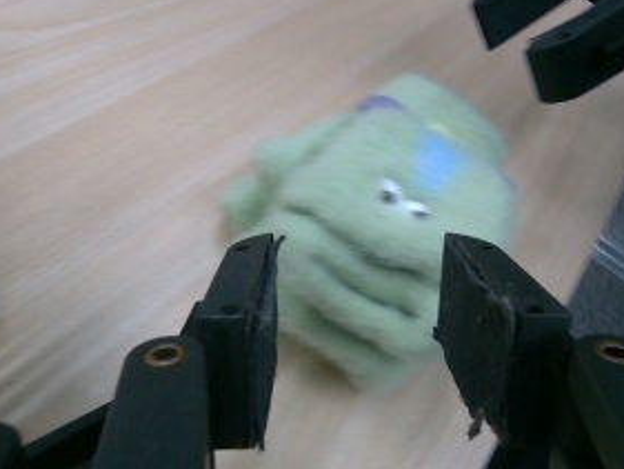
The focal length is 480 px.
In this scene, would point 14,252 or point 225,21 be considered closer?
point 14,252

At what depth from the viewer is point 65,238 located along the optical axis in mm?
159

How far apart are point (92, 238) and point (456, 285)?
12.3 centimetres

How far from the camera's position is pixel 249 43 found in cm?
23.6

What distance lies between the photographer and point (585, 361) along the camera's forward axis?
64 mm

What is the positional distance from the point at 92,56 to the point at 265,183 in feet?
0.345

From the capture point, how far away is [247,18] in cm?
24.7

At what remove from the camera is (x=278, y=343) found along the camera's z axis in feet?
0.516

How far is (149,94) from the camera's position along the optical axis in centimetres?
20.3

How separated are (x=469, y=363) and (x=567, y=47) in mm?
117

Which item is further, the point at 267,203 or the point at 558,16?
the point at 558,16

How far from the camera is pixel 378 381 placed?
149 millimetres

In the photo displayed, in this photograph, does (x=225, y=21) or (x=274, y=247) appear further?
(x=225, y=21)

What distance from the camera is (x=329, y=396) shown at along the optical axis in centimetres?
15.2

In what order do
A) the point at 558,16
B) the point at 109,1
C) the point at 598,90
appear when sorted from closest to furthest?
the point at 109,1
the point at 598,90
the point at 558,16

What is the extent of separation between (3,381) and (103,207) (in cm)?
6.3

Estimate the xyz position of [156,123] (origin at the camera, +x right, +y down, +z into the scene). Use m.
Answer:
(-0.062, -0.045, 0.195)

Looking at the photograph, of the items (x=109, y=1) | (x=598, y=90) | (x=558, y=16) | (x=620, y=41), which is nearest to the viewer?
(x=620, y=41)

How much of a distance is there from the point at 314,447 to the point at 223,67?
6.55 inches

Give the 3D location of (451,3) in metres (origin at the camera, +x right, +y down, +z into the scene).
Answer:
(0.089, -0.147, 0.305)

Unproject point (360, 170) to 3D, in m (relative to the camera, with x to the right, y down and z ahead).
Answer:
(0.014, -0.019, 0.143)

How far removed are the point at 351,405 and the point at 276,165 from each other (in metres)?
0.081

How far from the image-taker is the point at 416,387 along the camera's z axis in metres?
0.160
